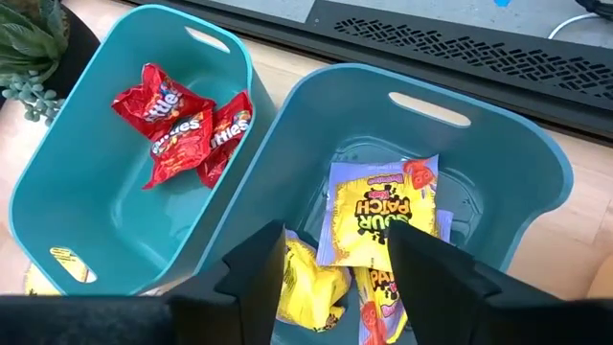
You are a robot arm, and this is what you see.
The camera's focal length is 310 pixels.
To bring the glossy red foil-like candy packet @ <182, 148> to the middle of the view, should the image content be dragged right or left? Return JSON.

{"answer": "right"}

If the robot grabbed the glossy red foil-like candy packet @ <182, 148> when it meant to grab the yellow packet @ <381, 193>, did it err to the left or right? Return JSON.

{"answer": "left"}

